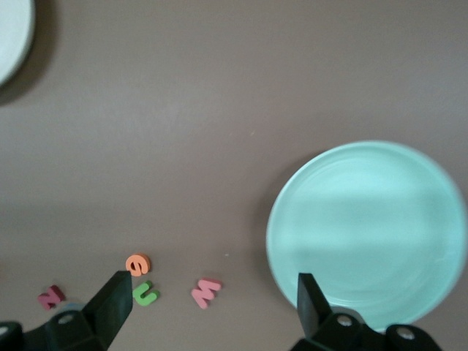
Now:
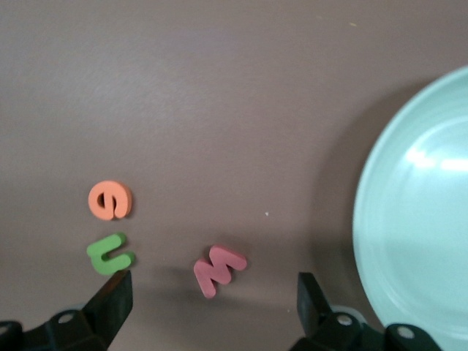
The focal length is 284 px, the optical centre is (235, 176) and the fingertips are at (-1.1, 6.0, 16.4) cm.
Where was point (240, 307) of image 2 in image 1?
[223, 311]
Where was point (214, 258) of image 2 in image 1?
[201, 286]
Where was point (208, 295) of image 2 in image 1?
[203, 307]
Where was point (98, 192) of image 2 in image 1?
[130, 262]
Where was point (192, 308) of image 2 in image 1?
[195, 317]
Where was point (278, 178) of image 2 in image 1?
[229, 232]
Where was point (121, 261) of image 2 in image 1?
[151, 296]
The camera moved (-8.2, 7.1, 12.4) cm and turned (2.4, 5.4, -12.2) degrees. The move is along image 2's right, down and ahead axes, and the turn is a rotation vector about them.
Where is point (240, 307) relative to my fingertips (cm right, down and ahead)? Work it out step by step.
Match in image 1: (223, 311)
Lens distortion: small
With the camera's turn undone = (223, 311) rotated by (-2.4, -5.4, 12.2) degrees = (165, 319)
Shift in x = 165 − 240 = -75 px
Pixels from centre = 165 − 235 = -70 px
Depth = (focal length × move right − pixels from centre × move ahead) ÷ shift = (284 × (-8.2) − (-70) × 12.4) ÷ (-75) = (-2328.8 − (-868)) ÷ (-75) = -1460.8 ÷ (-75) = 19.5 cm
Right of the camera = (x − centre x) × depth ÷ focal length = (240 − 235) × 19.5 ÷ 284 = 0.3 cm
Down from the camera = (y − centre y) × depth ÷ focal length = (307 − 176) × 19.5 ÷ 284 = 9.0 cm
Offset = (right, down, depth) − fingertips = (0.3, 9.0, 19.5) − (-1.1, 6.0, 16.4) = (1.4, 3.0, 3.1) cm
Between the fingers? no
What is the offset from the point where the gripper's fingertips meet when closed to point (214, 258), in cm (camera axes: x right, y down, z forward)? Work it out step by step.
Match in image 1: (201, 286)
Lens distortion: small
With the camera's turn undone = (201, 286) rotated by (-2.4, -5.4, 12.2) degrees = (148, 289)
Shift in x = 148 − 214 = -66 px
Pixels from centre = 148 − 235 = -87 px
Depth = (focal length × move right − pixels from centre × move ahead) ÷ shift = (284 × (-8.2) − (-87) × 12.4) ÷ (-66) = (-2328.8 − (-1078.8)) ÷ (-66) = -1250 ÷ (-66) = 18.9 cm
Right of the camera = (x − centre x) × depth ÷ focal length = (214 − 235) × 18.9 ÷ 284 = -1.4 cm
Down from the camera = (y − centre y) × depth ÷ focal length = (258 − 176) × 18.9 ÷ 284 = 5.5 cm
Offset = (right, down, depth) − fingertips = (-1.4, 5.5, 18.9) − (-1.1, 6.0, 16.4) = (-0.3, -0.5, 2.5) cm
Between the fingers? no
